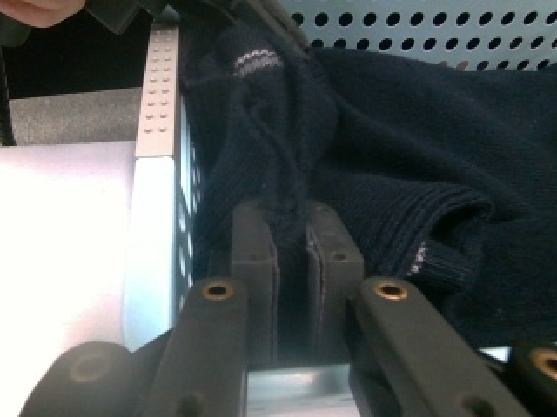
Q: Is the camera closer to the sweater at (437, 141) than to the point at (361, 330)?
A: no
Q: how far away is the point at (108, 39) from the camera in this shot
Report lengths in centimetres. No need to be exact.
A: approximately 98 cm
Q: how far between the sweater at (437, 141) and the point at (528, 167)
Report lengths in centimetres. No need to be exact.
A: approximately 4 cm
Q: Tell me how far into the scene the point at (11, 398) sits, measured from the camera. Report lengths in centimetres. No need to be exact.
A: approximately 14 cm
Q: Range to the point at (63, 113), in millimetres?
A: approximately 1234 mm
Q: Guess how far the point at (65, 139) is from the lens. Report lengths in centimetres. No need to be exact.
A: approximately 116 cm
